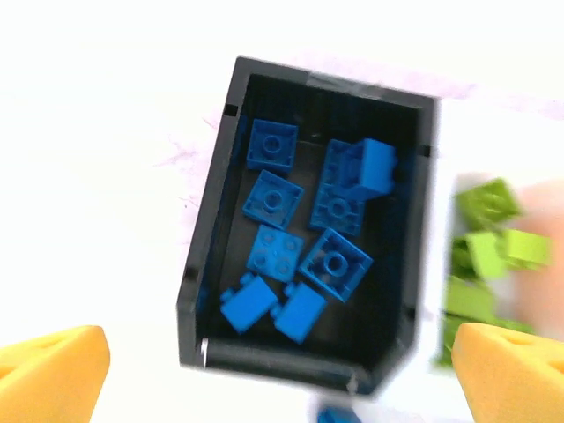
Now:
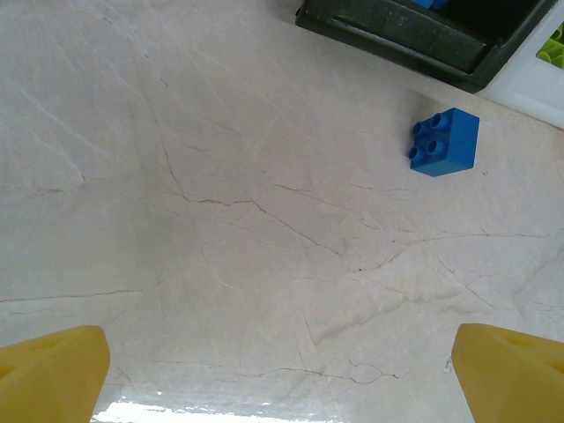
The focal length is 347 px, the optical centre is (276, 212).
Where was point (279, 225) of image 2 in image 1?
out of view
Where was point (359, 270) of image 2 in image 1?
out of view
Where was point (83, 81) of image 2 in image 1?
hidden
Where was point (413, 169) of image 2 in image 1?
out of view
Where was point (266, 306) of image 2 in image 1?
out of view
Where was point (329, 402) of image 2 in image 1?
out of view
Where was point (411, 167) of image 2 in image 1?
out of view
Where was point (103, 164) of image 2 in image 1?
out of view
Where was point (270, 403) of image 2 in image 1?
out of view
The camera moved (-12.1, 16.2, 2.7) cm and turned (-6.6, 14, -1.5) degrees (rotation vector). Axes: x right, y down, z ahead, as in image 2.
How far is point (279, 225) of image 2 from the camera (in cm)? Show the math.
Match in image 1: out of view, so can't triangulate
Estimated depth ~ 19.0 cm
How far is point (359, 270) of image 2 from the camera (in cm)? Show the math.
Match in image 1: out of view, so can't triangulate
Estimated depth ~ 20.4 cm
